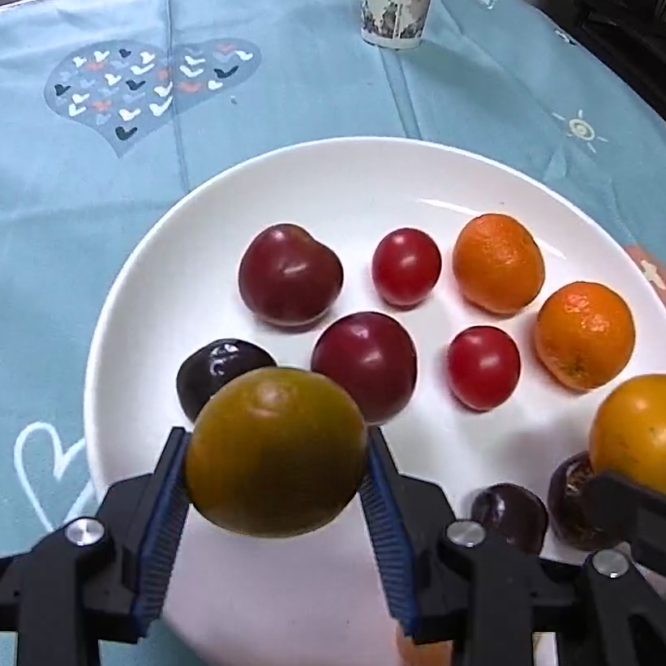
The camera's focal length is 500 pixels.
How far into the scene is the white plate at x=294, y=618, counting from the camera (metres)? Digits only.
0.141

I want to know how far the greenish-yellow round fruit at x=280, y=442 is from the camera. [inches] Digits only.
3.9

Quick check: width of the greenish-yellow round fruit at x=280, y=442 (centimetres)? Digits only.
3.9

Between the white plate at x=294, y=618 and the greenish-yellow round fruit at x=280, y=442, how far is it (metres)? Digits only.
0.085

